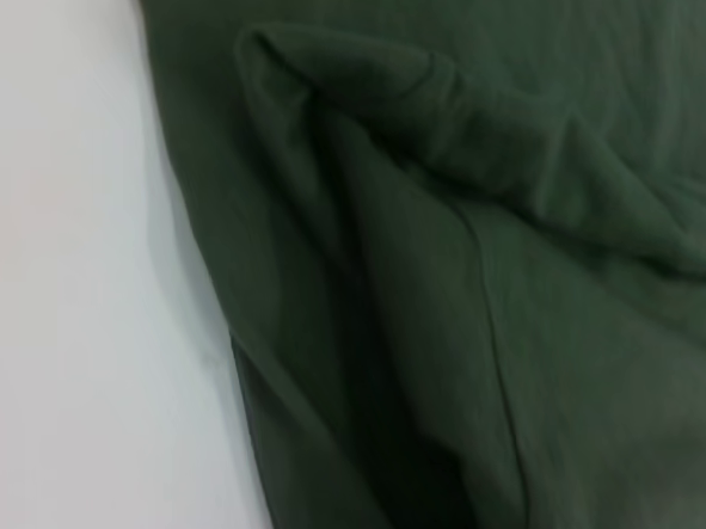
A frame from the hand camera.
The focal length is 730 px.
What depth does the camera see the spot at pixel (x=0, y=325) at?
16.1 cm
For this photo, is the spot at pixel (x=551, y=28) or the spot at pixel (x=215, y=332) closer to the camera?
the spot at pixel (x=215, y=332)
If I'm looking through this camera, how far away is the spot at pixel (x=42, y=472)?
15.7 cm
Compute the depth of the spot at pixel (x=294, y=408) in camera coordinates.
19.0 cm
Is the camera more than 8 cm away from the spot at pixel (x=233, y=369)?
yes
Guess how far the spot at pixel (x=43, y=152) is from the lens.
17.7 cm
